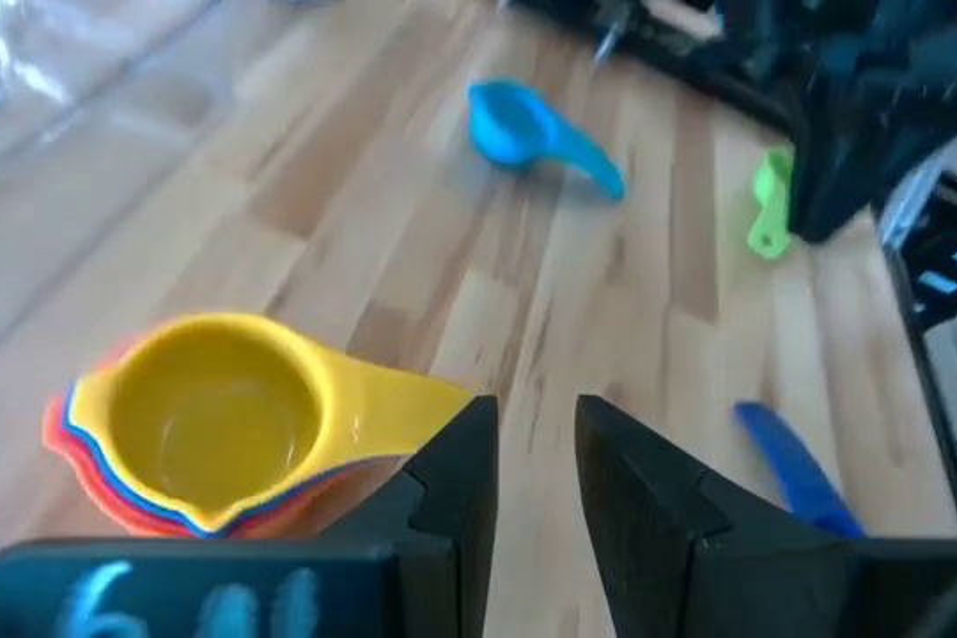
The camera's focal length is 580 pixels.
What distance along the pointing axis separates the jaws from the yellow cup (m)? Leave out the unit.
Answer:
0.10
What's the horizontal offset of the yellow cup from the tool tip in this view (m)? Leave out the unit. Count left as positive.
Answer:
+0.11
